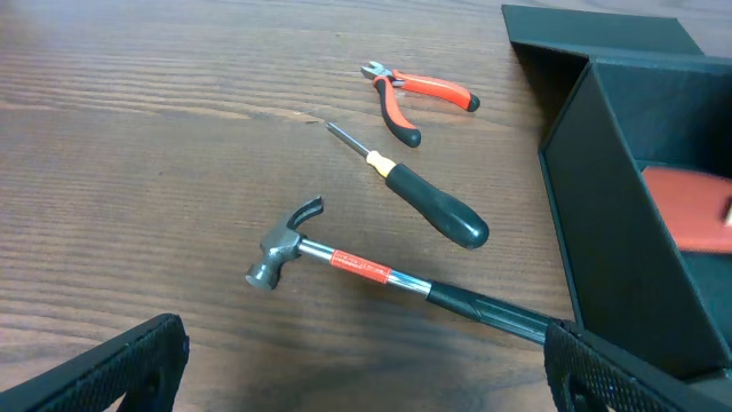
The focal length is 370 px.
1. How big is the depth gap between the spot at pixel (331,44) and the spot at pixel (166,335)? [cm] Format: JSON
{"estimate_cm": 28.2}
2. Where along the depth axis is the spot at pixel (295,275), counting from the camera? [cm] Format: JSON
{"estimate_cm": 21.9}
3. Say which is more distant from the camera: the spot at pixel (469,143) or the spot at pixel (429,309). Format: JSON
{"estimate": "spot at pixel (469,143)"}
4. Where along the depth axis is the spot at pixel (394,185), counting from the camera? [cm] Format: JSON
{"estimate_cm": 25.4}
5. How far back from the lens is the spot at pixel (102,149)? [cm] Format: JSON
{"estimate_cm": 27.3}
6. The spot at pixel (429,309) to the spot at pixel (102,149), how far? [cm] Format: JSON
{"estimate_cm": 26.1}
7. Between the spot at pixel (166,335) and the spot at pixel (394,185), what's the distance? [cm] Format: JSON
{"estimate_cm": 18.5}
